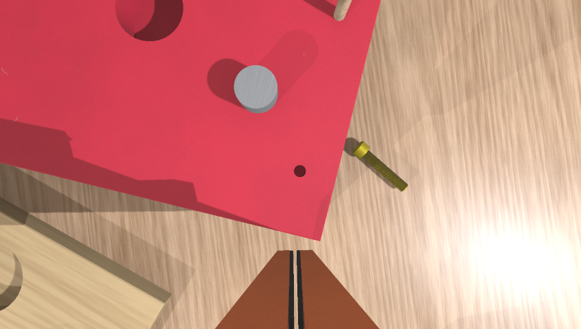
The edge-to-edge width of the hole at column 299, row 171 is 0.2 inches.
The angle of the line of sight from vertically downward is 1°.
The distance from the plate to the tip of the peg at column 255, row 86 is 0.4 inches.
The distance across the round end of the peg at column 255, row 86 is 0.6 inches.
